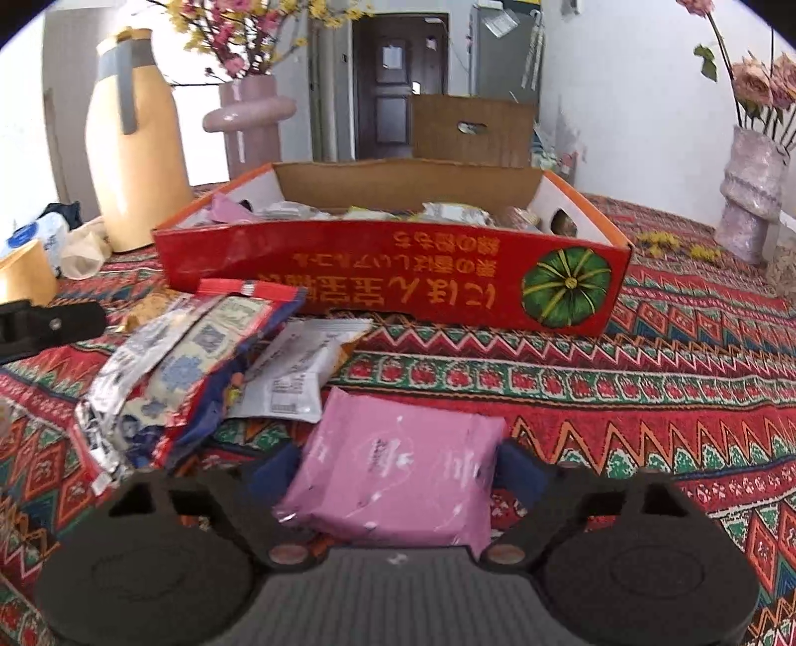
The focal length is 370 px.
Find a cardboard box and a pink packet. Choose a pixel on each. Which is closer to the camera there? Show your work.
Cardboard box: pixel (490, 277), depth ≈ 21.0 cm
Pink packet: pixel (388, 472), depth ≈ 11.9 cm
Depths: 11.9 < 21.0
Closer to the camera: pink packet
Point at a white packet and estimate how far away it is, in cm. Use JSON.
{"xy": [283, 384], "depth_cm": 17.1}
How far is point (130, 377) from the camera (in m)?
0.146
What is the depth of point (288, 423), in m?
0.174
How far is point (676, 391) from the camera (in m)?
0.188
